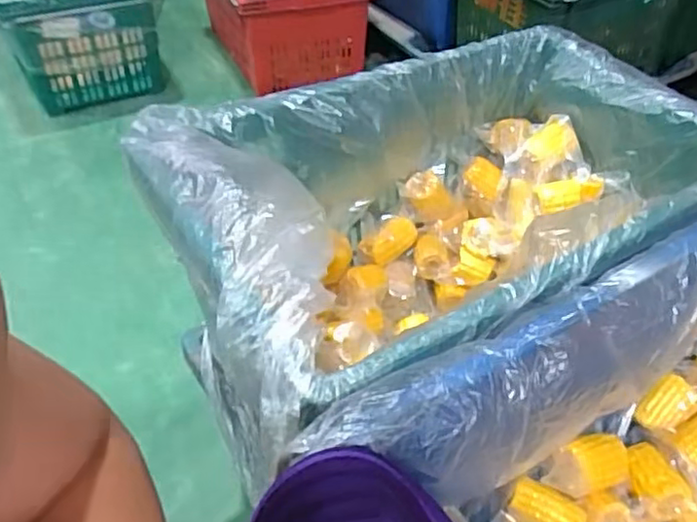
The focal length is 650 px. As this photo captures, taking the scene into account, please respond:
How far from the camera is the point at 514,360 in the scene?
0.421m

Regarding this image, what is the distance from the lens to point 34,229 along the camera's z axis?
1346 mm

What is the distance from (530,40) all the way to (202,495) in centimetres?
79.0

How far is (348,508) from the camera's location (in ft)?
1.171

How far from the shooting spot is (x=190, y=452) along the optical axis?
103.7cm

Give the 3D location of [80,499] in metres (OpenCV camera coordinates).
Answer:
(-0.121, 0.109, 0.316)

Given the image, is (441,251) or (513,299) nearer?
(513,299)

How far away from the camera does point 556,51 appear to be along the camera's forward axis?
0.777 meters

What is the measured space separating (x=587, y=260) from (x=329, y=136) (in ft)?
0.963

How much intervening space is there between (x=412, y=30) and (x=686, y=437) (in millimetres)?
1293

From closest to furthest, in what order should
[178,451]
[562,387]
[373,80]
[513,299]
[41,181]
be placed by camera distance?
[562,387], [513,299], [373,80], [178,451], [41,181]

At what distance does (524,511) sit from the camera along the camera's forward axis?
23.20 inches

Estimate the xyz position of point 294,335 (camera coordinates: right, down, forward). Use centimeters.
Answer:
(-3.4, 4.9, 43.6)

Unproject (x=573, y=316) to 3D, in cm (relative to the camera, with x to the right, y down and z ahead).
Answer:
(16.1, 4.0, 44.5)

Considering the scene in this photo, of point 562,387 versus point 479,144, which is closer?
point 562,387

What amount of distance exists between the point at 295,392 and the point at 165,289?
84.6 cm

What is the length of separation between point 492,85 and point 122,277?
2.566 ft

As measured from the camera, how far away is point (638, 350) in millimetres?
475

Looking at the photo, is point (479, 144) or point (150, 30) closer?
point (479, 144)

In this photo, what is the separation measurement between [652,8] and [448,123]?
94.1cm

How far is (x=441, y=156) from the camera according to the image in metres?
0.833

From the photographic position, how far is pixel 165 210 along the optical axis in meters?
0.562

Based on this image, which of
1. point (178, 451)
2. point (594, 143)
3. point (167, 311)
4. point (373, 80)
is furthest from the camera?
point (167, 311)
